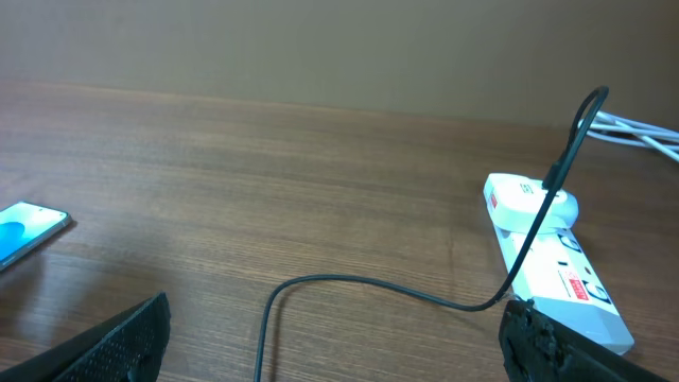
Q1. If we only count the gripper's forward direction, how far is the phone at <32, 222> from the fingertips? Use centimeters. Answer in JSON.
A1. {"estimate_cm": 20.5}

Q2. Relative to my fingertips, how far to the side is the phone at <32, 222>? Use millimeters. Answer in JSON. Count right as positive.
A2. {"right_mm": -288}

